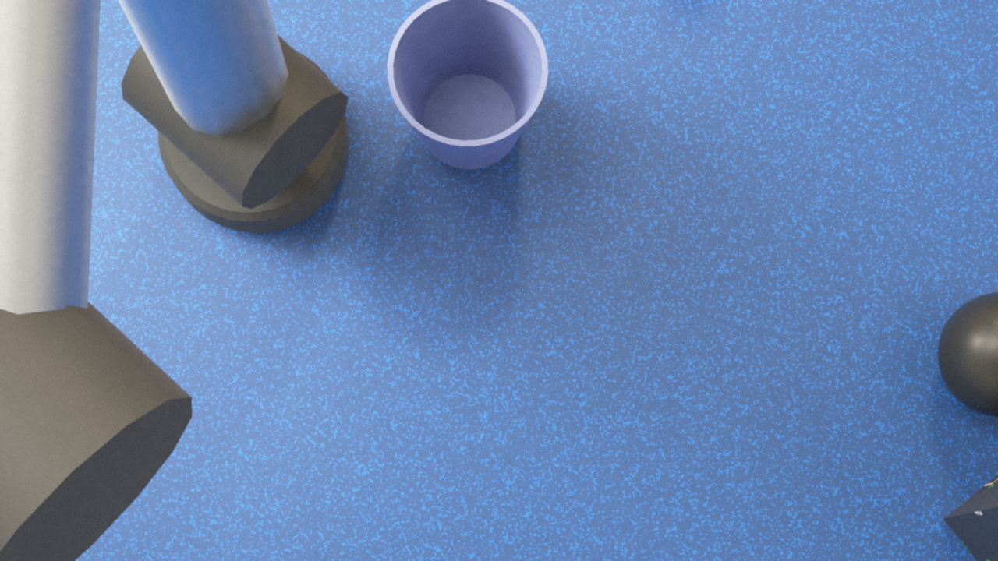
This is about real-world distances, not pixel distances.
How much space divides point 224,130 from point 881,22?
0.389 m

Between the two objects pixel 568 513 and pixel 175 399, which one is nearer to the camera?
pixel 175 399

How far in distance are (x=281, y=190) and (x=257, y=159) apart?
2.65 inches

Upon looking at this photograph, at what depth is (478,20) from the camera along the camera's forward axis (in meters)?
0.894

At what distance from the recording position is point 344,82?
3.144 feet

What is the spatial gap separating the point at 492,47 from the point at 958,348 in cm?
29.5

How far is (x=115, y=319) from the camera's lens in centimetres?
93.1

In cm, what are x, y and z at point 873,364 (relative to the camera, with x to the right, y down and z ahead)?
(20.6, 4.6, 92.8)

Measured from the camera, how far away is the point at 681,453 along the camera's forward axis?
918 mm

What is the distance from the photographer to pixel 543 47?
2.842ft

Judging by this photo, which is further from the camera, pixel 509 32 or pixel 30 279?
pixel 509 32

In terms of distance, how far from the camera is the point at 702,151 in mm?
951

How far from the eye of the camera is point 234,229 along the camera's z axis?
936 mm

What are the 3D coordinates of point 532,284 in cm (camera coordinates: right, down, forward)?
(1.8, 0.2, 93.6)

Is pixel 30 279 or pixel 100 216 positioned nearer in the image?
pixel 30 279

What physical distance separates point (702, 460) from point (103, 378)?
0.558m

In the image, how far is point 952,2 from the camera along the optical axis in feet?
3.180
